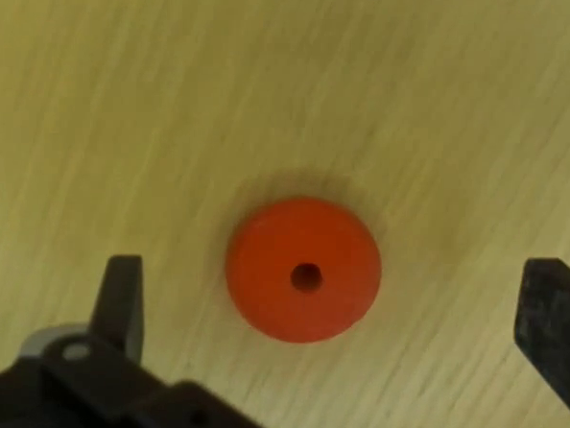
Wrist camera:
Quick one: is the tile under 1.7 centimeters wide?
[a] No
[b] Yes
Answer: [a] No
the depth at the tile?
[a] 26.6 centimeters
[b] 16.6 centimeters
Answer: [b] 16.6 centimeters
